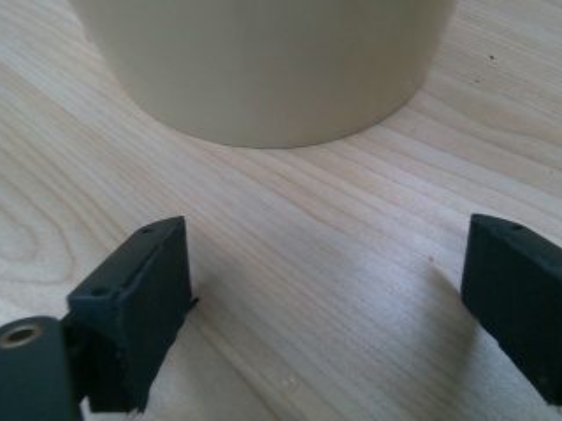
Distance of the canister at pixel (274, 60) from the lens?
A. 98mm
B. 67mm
A

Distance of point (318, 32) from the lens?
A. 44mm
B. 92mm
B

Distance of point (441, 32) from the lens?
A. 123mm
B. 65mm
A

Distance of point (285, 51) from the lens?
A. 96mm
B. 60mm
A

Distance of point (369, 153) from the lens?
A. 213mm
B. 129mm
B

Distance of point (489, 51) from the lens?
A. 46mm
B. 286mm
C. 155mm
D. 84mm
C

